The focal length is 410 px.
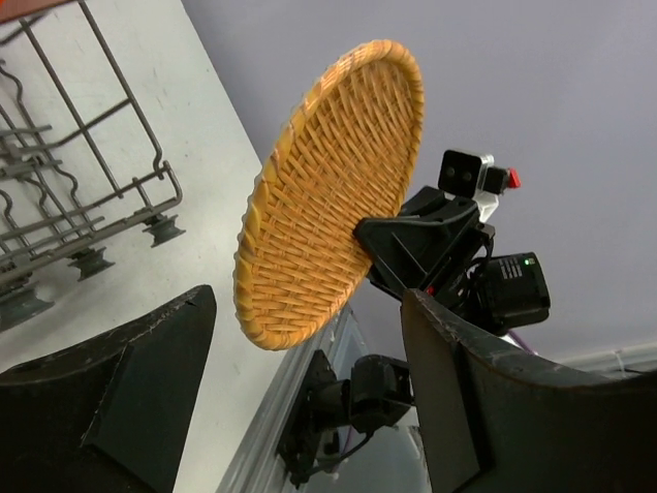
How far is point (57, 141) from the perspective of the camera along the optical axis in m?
0.343

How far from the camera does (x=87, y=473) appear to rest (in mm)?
73

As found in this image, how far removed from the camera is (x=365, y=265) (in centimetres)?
30.1

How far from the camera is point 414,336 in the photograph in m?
0.128

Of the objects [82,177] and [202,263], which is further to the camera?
[202,263]

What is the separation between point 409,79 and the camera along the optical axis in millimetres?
224

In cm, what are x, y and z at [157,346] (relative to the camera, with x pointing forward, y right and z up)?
(9.8, -4.2, -2.5)

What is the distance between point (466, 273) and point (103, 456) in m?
0.344

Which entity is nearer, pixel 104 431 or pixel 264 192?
pixel 104 431

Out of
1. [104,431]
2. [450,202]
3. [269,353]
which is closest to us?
[104,431]

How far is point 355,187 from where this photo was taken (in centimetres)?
25.2

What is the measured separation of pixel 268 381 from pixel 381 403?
5.70 inches

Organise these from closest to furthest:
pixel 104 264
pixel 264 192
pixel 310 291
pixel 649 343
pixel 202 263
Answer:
pixel 264 192
pixel 310 291
pixel 104 264
pixel 202 263
pixel 649 343

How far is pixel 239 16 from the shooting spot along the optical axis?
2.145 feet

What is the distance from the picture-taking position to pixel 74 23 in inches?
15.95

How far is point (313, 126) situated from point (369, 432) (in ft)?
1.523

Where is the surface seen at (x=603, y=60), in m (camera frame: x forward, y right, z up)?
(0.577, 0.389, 0.263)

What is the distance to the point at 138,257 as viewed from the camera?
0.387 meters

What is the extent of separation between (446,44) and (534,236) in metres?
0.344

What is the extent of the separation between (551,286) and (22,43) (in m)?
0.799

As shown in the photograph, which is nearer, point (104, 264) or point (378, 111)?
point (378, 111)

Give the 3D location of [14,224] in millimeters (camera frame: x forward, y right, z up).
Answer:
(285, -226, 16)

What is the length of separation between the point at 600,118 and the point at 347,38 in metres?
0.400
